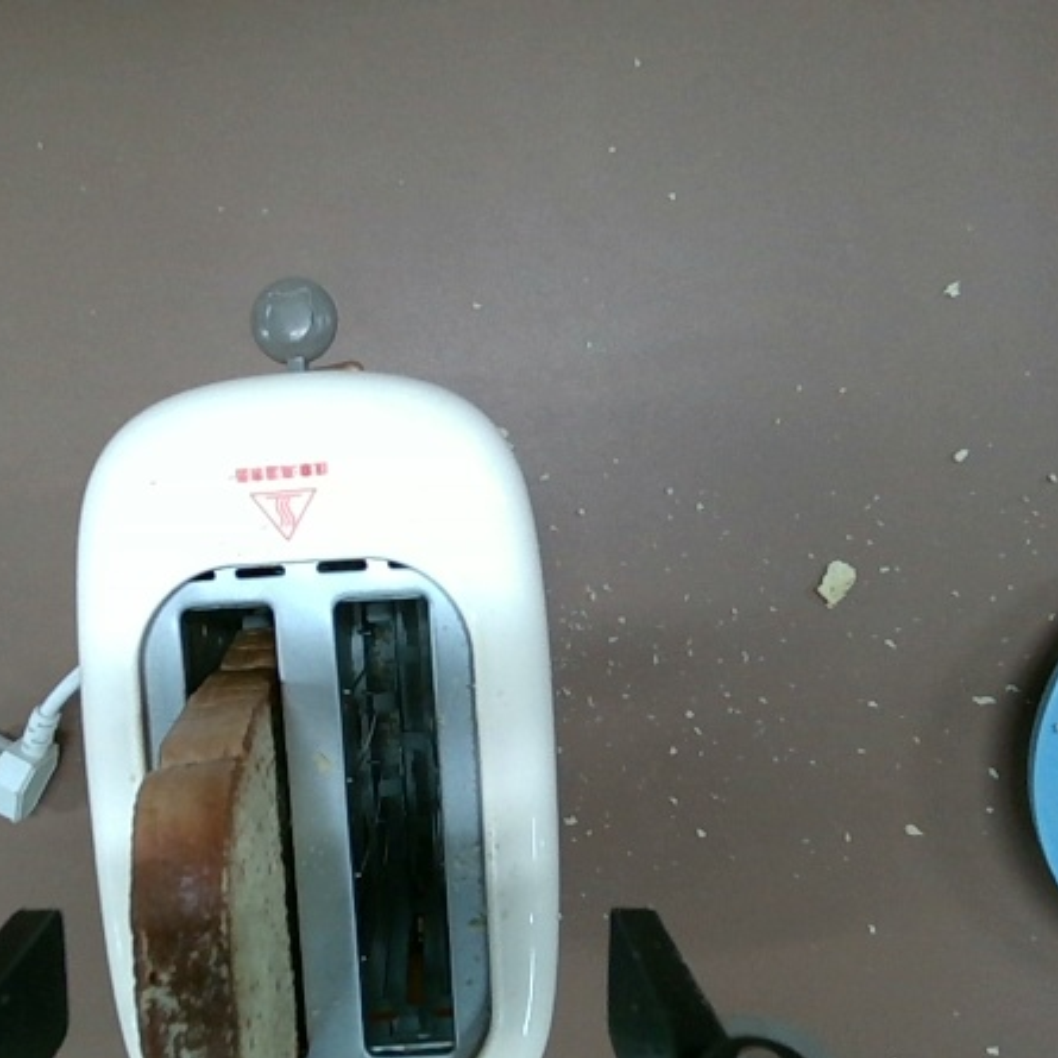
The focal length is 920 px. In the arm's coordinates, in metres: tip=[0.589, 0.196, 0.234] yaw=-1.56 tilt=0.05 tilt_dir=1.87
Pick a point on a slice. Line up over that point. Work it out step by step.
Slice: at (208, 878)
Where the gripper would land: (379, 764)
Gap right in the picture ≈ -0.028 m
Gap up in the picture ≈ 0.004 m
Picture right, in the arm's axes = (cos(yaw), sin(yaw)) = (cos(-1.56), sin(-1.56)) = (0.011, -1.000)
Picture up, in the arm's axes = (-sin(yaw), cos(yaw)) = (1.000, 0.011)
Move = gap right × picture right + gap up × picture up = -0.028 × (0.011, -1.000) + 0.004 × (1.000, 0.011) = (0.004, 0.028) m
Goal = tip + move = (0.589, 0.196) + (0.004, 0.028) = (0.593, 0.224) m
Length of the move = √(0.004² + 0.028²) = 0.028 m
Already lined up (within 0.02 m)? 0.028 ≥ 0.02, so no
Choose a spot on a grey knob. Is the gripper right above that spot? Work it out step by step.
Grey knob: at (291, 310)
Where the gripper would land: (379, 764)
Gap right in the picture ≈ -0.022 m
Gap up in the picture ≈ 0.128 m
Picture right, in the arm's axes = (cos(yaw), sin(yaw)) = (cos(-1.56), sin(-1.56)) = (0.011, -1.000)
Picture up, in the arm's axes = (-sin(yaw), cos(yaw)) = (1.000, 0.011)
Move = gap right × picture right + gap up × picture up = -0.022 × (0.011, -1.000) + 0.128 × (1.000, 0.011) = (0.128, 0.023) m
Goal = tip + move = (0.589, 0.196) + (0.128, 0.023) = (0.717, 0.219) m
Length of the move = √(0.128² + 0.023²) = 0.130 m
Lined up (within 0.02 m)? 0.130 ≥ 0.02, so no
